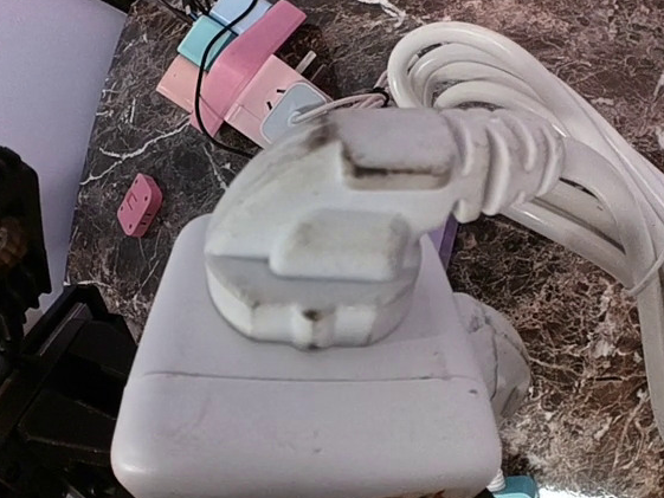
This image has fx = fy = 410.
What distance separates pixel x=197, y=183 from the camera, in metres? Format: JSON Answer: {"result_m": 0.396}
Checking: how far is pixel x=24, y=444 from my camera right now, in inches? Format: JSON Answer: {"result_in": 3.7}
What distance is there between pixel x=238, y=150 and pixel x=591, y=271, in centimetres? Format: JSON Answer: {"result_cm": 30.2}
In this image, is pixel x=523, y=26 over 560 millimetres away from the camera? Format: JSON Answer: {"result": false}
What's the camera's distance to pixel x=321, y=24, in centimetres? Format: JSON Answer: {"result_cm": 34.0}
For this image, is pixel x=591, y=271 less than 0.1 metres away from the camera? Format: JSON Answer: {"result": false}
